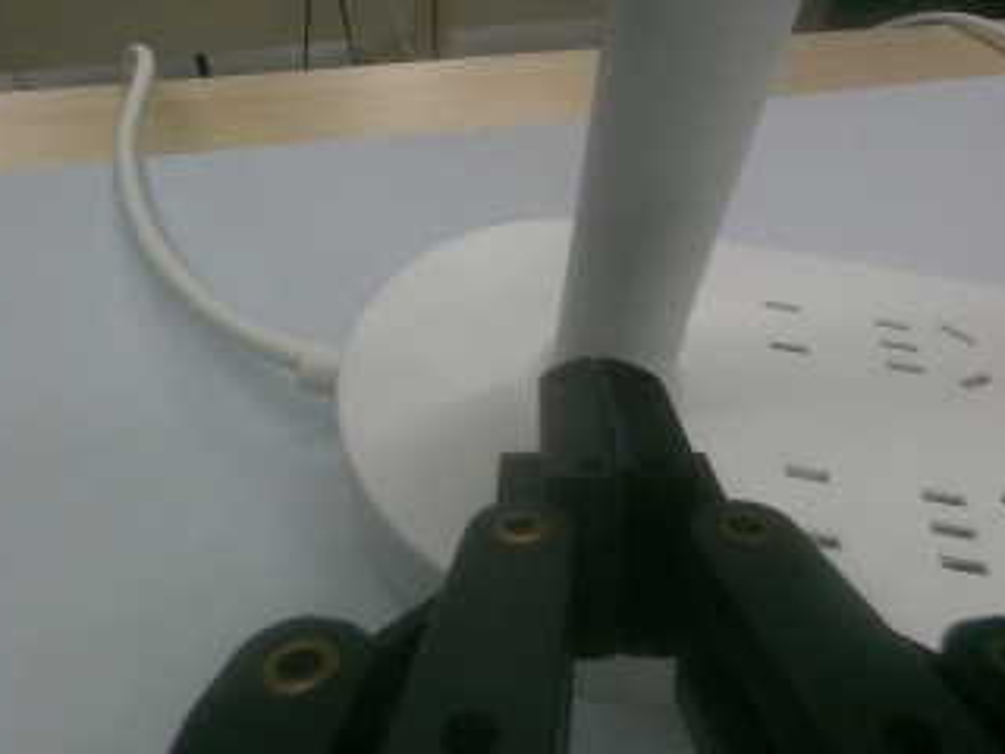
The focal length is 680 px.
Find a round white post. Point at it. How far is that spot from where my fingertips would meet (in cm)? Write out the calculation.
Where the fingertips would meet: at (586, 422), depth ~ 11.4 cm
Round white post: at (692, 51), depth ~ 7.8 cm
Forward = object depth - fingertip depth = 7.8 - 11.4 = -3.6 cm
Right of the fingertips ~ 0.9 cm
Down from the fingertips ~ -4.5 cm
Distance = sqrt(forward**2 + right**2 + down**2) = sqrt((-3.6)**2 + 0.9**2 + (-4.5)**2) = 5.8 cm
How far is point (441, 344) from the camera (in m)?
0.133
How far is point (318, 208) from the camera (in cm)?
20.7
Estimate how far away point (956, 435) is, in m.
0.128
